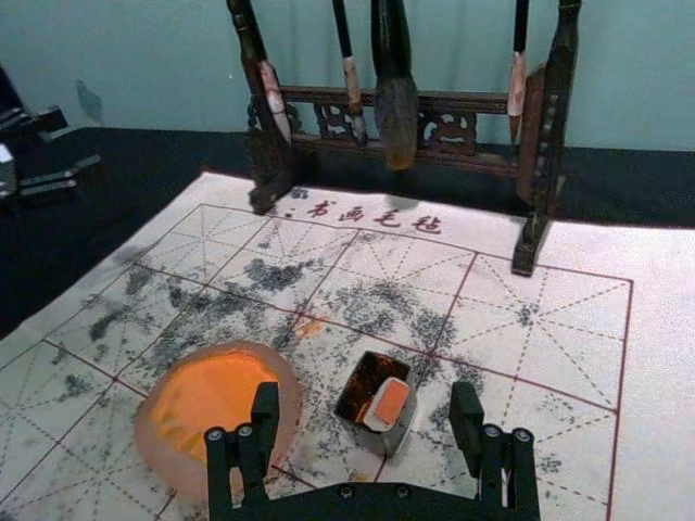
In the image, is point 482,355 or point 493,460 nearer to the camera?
point 493,460

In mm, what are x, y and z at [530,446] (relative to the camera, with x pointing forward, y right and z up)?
(132, 58, -58)

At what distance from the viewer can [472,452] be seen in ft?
0.46

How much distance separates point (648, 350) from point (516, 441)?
6.14 inches

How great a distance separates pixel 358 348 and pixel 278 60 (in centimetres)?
36.9

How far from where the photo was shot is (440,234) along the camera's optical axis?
13.50 inches

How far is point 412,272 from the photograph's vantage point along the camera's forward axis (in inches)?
12.56

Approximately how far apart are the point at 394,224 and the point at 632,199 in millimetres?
185

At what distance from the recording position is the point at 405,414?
22.0 cm

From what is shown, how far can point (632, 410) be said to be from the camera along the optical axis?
0.21 meters

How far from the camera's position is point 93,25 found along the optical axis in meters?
0.60

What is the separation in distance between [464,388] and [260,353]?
0.15 metres

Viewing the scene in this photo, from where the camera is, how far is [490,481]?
12.4cm

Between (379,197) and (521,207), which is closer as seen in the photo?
(521,207)

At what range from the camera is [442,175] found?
0.40m

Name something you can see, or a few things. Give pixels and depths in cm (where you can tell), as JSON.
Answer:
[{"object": "small orange-ended block", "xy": [391, 402], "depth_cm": 17.4}, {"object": "small grey holder", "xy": [382, 437]}]

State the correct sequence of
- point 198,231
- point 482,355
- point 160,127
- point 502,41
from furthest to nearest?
point 160,127
point 198,231
point 502,41
point 482,355

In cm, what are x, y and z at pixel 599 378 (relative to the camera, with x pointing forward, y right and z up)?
(23.1, 13.9, -6.4)
